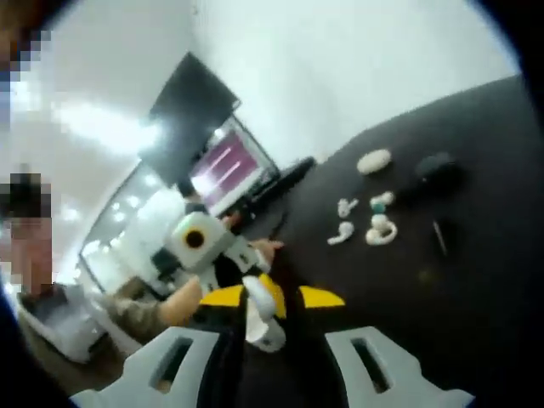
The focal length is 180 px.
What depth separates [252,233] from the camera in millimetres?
494

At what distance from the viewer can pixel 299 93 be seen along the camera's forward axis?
85.5cm

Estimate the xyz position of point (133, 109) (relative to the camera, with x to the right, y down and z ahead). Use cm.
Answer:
(-160.4, -109.6, 138.9)

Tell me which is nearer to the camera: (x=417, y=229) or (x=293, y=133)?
(x=417, y=229)

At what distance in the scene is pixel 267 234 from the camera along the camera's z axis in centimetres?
39.5

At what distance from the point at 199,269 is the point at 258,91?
1.33 metres

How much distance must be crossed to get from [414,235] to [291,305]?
12.1 centimetres

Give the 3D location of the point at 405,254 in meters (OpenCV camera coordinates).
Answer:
(0.097, 0.037, 0.101)

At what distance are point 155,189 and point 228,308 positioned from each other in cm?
294.0

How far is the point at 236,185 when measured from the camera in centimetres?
76.9

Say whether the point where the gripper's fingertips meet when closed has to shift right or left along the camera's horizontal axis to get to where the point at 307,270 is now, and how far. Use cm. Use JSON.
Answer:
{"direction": "right", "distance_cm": 2.6}

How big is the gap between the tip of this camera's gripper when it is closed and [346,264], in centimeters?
5.7

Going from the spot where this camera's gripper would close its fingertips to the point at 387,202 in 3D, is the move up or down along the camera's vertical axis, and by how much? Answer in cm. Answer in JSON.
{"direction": "up", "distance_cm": 5.7}

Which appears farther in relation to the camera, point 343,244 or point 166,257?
point 166,257

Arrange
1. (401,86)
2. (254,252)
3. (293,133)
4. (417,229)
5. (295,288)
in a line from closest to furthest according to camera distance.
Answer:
(417,229) → (295,288) → (254,252) → (401,86) → (293,133)

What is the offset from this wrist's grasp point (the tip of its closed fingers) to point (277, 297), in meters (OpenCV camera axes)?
(-0.007, 0.024, 0.011)

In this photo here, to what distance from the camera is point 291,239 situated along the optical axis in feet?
0.92

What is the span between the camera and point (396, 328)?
62mm

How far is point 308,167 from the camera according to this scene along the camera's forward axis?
135.8 centimetres

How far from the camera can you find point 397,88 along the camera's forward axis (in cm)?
38.5

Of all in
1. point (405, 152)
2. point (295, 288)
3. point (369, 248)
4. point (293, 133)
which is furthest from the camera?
point (293, 133)

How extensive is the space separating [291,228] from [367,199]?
14.9 cm

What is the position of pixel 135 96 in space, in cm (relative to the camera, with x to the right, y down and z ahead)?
(-147.3, -116.3, 125.1)

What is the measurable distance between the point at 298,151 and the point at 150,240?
8.504 feet

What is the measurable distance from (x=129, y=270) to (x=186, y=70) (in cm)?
328.7

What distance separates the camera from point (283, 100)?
1032 millimetres

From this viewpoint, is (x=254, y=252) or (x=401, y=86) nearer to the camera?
(x=254, y=252)
